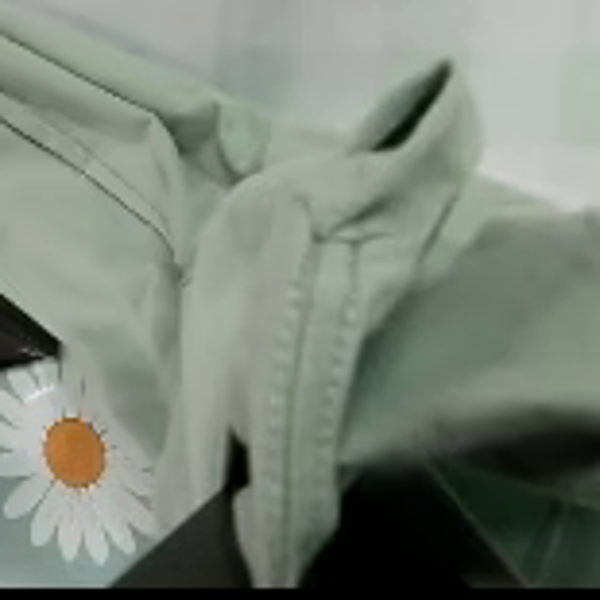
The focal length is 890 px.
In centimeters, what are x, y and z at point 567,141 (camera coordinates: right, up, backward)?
(11.6, 6.9, -39.1)

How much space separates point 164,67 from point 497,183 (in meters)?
0.173

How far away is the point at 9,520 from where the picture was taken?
19.68 inches

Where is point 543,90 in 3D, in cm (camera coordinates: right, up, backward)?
(10.6, 9.1, -39.1)

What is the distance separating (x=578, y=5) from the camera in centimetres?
38.1

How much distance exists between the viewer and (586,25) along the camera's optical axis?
1.249 feet

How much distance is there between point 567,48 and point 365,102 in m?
0.090

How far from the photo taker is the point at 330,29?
415 mm

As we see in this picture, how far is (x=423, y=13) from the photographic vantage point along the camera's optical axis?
0.400 metres

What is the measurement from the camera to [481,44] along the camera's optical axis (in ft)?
1.297

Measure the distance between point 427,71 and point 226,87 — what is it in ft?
0.325

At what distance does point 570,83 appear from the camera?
0.387 metres

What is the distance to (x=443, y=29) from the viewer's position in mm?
399

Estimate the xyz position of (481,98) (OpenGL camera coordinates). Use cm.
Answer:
(8.1, 9.0, -39.9)

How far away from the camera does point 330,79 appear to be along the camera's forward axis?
41.9 centimetres
